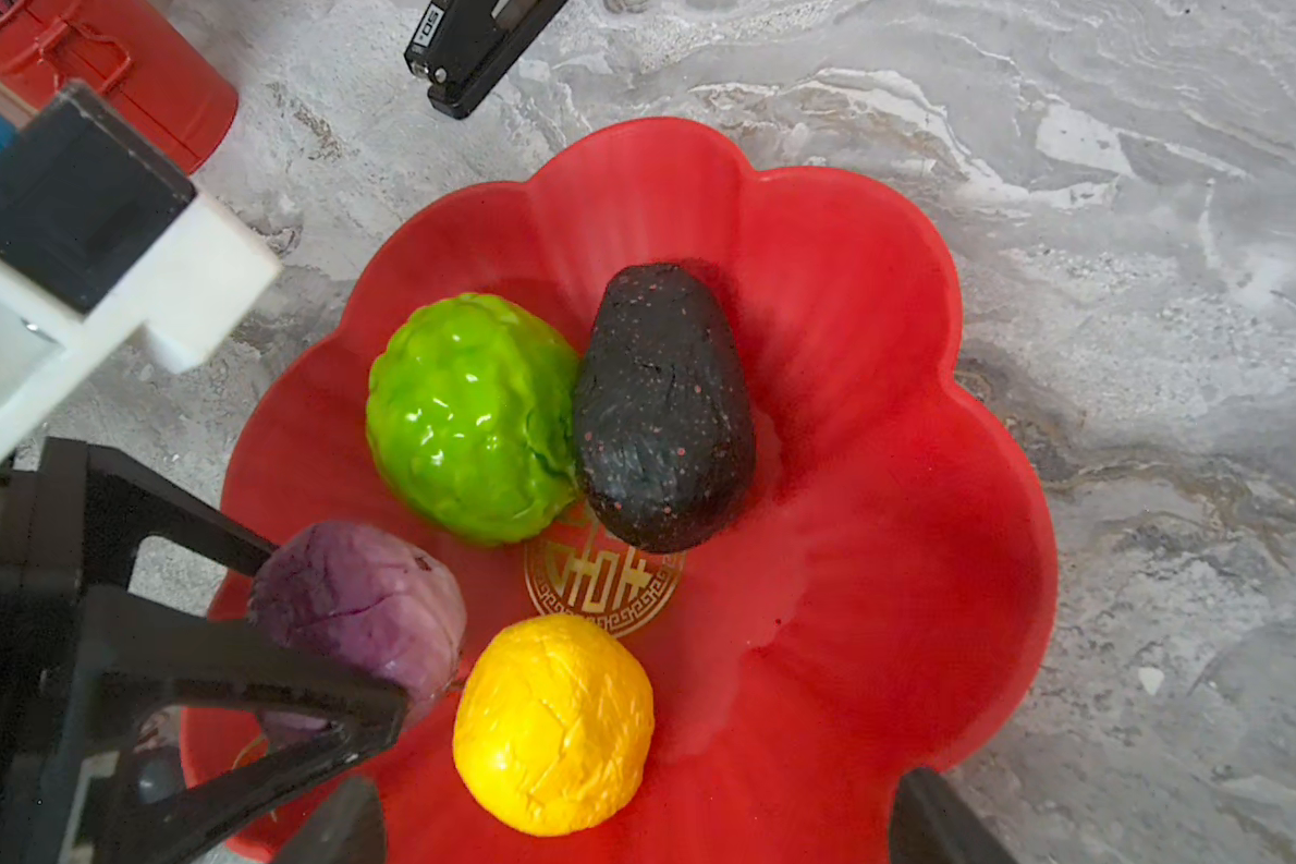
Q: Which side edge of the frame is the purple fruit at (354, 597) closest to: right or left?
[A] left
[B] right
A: [A]
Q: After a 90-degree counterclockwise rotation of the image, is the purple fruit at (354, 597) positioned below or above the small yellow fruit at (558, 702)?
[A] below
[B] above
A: [A]
